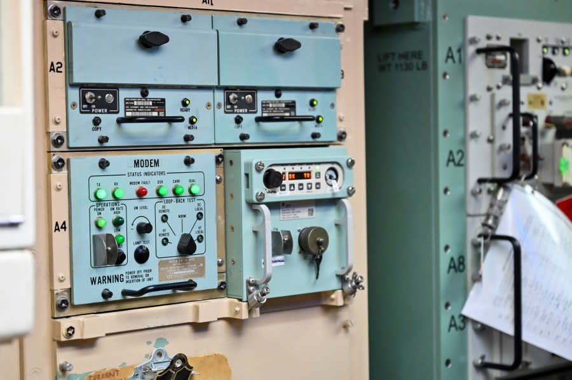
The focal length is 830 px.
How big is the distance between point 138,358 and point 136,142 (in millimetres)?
678

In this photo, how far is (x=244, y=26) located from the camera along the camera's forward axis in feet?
9.16

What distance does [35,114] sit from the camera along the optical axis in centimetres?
244

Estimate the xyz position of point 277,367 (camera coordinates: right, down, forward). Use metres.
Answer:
(-0.03, 0.62, 2.90)

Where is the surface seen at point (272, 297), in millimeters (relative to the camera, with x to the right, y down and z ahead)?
(-46, 358, 2779)

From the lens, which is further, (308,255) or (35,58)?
(308,255)

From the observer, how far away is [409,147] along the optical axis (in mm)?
3512

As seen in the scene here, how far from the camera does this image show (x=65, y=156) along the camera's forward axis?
97.3 inches

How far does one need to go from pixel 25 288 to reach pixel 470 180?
239 cm

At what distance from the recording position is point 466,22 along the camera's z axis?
11.2 ft

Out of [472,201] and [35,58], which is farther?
[472,201]

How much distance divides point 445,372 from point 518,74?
1247 millimetres

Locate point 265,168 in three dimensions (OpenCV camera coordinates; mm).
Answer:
(-67, -71, 2688)

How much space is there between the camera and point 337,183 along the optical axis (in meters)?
2.87

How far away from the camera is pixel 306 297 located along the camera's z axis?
2.96 meters

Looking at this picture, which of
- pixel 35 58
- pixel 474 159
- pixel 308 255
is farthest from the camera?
pixel 474 159

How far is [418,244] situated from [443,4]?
0.99 metres

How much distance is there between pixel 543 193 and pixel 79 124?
2.08 metres

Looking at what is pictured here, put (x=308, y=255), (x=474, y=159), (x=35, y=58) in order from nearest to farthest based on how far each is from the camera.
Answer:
1. (x=35, y=58)
2. (x=308, y=255)
3. (x=474, y=159)

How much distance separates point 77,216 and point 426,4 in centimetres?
171

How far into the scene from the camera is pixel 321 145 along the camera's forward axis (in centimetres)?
303

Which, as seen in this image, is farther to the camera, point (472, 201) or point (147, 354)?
point (472, 201)

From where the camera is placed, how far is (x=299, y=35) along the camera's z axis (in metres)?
2.90
